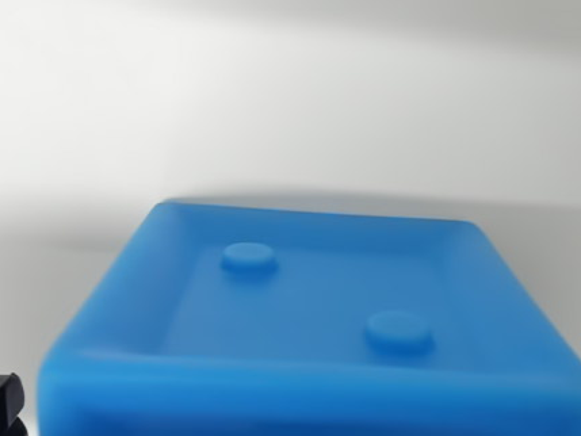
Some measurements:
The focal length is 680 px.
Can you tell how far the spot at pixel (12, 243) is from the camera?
around 4.5in

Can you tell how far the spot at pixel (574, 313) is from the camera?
around 4.5in

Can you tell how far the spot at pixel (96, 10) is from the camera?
around 4.0in

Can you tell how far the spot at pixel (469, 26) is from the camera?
around 4.0in

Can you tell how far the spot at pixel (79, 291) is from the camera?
around 4.6in

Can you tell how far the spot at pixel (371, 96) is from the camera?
around 4.1in

